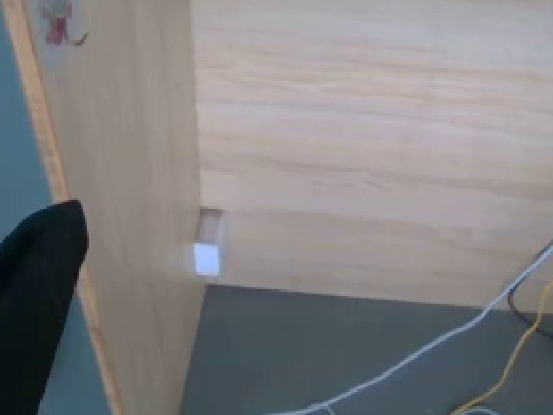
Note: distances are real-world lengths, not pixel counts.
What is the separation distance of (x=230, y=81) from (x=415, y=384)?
0.61 metres

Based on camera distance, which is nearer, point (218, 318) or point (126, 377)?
point (126, 377)

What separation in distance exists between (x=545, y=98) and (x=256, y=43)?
16.27 inches

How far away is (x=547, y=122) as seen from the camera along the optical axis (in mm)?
1030

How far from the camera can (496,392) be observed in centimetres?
121.6

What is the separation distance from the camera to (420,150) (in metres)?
1.09

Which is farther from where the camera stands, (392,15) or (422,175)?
(422,175)

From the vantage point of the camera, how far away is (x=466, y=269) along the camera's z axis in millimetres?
1269

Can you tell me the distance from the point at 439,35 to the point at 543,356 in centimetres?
65.3

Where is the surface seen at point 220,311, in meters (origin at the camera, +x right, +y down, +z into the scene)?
(-0.099, 0.196, 1.317)

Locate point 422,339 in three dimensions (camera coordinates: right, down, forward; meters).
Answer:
(0.272, 0.245, 1.284)

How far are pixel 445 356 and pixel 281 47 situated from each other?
633 mm

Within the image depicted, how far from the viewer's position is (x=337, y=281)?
4.347ft

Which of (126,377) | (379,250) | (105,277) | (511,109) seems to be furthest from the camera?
(379,250)

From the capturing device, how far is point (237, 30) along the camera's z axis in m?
0.97

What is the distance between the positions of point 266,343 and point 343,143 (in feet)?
1.33

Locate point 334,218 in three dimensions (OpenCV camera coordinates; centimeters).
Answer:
(10.4, 2.1, 120.8)

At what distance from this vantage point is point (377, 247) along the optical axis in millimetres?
1252

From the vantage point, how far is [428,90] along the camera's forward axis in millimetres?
1011

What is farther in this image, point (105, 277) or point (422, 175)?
point (422, 175)

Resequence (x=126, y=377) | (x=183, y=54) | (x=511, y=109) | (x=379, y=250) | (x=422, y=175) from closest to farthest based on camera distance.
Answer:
(x=126, y=377), (x=183, y=54), (x=511, y=109), (x=422, y=175), (x=379, y=250)

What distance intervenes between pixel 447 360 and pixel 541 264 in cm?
23.8

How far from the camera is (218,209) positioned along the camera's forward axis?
121.5 centimetres
